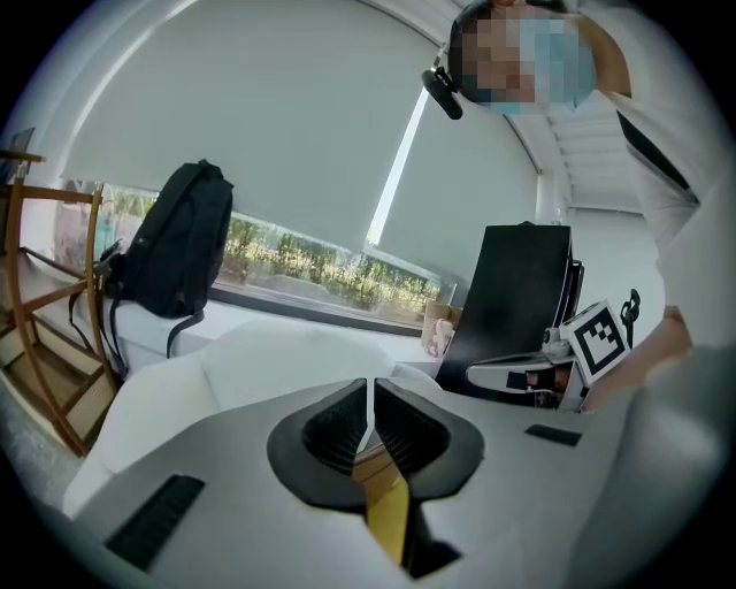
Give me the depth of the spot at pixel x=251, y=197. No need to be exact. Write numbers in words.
Fifty-one centimetres
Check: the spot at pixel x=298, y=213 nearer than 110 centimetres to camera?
Yes
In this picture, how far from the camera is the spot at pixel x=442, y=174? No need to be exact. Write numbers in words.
Seventy-eight centimetres
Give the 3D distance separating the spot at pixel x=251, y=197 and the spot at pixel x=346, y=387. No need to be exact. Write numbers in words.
Seventy-one centimetres
